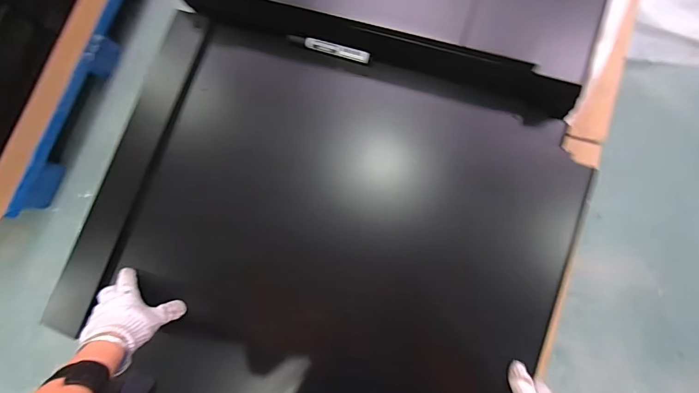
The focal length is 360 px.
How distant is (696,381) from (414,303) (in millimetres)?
892

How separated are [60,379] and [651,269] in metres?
1.321

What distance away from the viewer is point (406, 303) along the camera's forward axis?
655 millimetres

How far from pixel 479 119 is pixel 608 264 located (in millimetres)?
764

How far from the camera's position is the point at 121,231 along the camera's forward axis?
0.590m

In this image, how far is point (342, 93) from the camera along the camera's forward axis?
693mm

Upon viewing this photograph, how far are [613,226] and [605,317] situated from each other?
0.266 metres

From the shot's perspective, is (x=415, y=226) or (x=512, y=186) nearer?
(x=512, y=186)

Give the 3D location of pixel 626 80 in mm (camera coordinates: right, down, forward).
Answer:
(867, -362, 1137)

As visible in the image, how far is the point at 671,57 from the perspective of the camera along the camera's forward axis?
3.499ft

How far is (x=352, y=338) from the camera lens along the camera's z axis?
64.6 cm

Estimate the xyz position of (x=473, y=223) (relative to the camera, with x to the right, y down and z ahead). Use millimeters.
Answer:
(218, 47, 640)

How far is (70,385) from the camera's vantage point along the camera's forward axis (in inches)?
14.38

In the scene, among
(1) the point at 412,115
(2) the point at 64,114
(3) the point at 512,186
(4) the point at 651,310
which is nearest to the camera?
(3) the point at 512,186

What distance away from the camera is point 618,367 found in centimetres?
102.4

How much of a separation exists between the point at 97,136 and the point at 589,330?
5.778 feet

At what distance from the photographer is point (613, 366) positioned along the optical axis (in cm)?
102.9

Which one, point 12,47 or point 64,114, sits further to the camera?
point 64,114

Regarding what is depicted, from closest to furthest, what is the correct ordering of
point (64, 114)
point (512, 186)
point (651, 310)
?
point (512, 186)
point (651, 310)
point (64, 114)

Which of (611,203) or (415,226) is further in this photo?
(611,203)

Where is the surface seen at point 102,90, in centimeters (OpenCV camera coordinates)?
(-88.2, -37.9, 130.0)

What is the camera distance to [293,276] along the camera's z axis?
2.168 feet

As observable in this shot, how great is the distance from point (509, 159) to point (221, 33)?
53.7 centimetres
